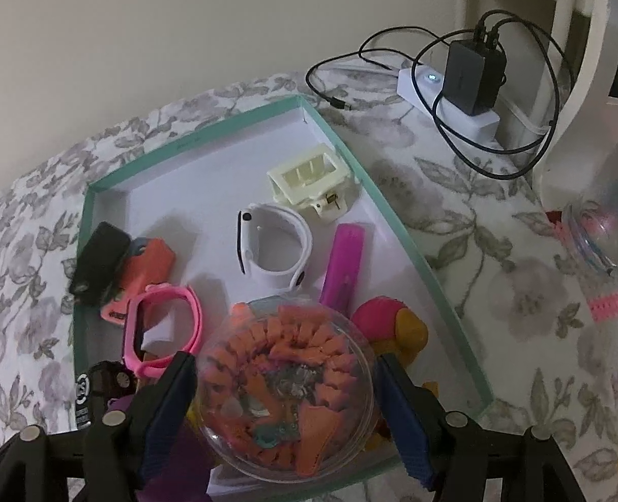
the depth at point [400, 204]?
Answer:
Roughly 9.1 inches.
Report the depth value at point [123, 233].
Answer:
It's roughly 7.8 inches from the lens.
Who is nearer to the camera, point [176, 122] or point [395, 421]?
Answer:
It looks like point [395, 421] is nearer.
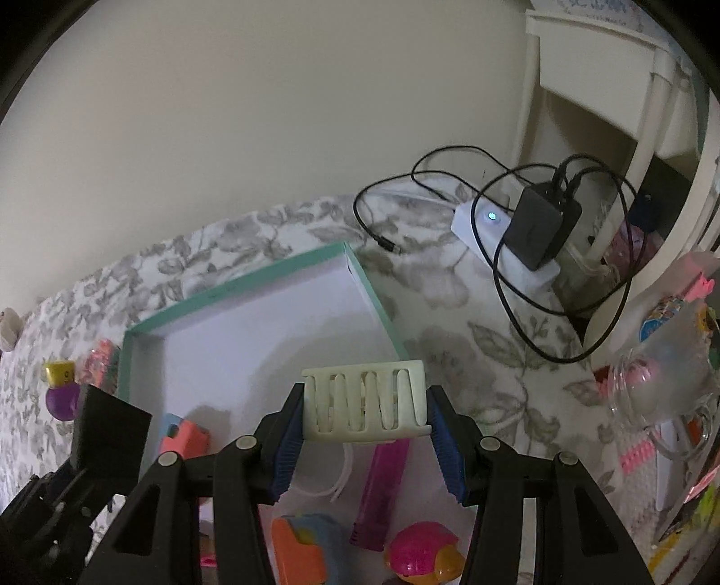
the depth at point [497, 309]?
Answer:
Roughly 8.5 inches.
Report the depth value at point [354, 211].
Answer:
It's roughly 11.4 inches from the lens.
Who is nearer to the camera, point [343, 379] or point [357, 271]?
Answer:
It looks like point [343, 379] is nearer.
